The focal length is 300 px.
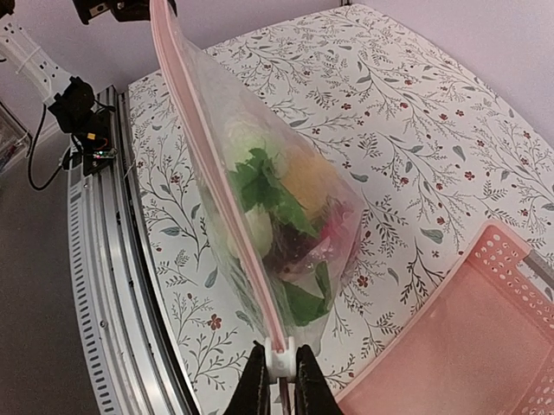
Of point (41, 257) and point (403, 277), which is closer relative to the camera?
point (403, 277)

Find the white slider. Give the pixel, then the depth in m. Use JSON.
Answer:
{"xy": [280, 360], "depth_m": 0.082}

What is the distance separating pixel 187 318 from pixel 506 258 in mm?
390

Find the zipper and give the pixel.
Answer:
(208, 173)

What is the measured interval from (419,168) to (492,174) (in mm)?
128

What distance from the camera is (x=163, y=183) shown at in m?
0.455

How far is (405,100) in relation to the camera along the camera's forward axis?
474 mm

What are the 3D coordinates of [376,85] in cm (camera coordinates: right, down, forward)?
(18.4, -22.7, 50.4)

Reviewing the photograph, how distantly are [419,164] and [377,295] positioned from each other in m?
0.207

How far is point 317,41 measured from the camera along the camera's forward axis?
0.611 m

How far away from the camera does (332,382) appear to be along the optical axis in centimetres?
28.0

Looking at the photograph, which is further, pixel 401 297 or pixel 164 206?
pixel 164 206

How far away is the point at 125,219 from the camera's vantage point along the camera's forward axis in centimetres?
43.1

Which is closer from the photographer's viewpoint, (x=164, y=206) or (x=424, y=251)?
(x=424, y=251)

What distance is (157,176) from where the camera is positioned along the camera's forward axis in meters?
0.465

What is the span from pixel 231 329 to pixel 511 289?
1.145 feet

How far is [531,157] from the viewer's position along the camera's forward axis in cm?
37.7

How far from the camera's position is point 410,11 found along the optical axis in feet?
1.872

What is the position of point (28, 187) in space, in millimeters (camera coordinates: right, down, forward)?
(-594, -44, 526)
